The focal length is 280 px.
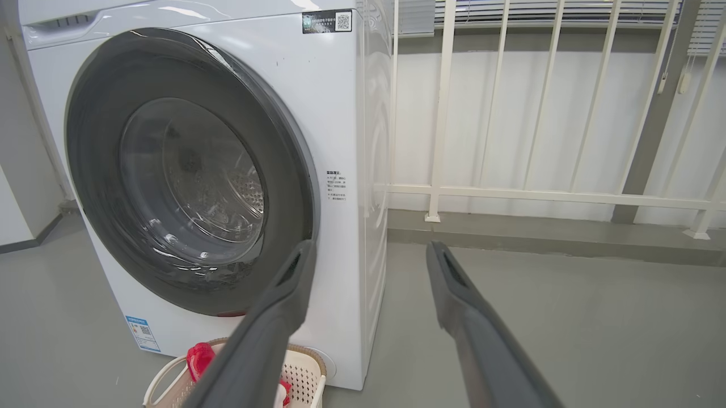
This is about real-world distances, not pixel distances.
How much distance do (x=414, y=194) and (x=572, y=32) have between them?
938mm

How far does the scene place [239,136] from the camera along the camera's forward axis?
1.379ft

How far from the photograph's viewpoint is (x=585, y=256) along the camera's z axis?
1.195 m

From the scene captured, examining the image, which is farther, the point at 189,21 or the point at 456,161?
the point at 456,161

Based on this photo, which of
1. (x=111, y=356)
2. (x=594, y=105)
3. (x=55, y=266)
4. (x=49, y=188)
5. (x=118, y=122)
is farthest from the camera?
(x=49, y=188)

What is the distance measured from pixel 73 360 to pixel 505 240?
1.578 m

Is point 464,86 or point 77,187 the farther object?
point 464,86

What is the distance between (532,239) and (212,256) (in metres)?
1.252

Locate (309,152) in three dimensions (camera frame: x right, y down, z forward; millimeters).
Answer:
(-80, -116, 429)

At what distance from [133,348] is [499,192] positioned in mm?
1511

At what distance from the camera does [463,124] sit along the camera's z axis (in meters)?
1.338

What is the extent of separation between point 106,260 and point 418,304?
2.793ft

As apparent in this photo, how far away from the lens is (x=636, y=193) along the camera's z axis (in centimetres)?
128.4

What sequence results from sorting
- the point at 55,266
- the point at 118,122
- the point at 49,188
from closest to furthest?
the point at 118,122 < the point at 55,266 < the point at 49,188

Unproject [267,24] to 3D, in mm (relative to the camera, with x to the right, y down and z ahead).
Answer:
(-127, -277, 372)

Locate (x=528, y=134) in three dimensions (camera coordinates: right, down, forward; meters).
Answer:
(0.787, -0.436, 1.286)

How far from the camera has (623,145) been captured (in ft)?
4.145

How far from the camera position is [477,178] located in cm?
140.9

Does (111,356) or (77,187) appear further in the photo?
(111,356)

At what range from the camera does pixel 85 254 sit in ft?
4.313

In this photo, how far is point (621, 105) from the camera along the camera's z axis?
120.1 centimetres

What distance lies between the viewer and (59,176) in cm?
165.0

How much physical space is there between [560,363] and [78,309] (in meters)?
1.528
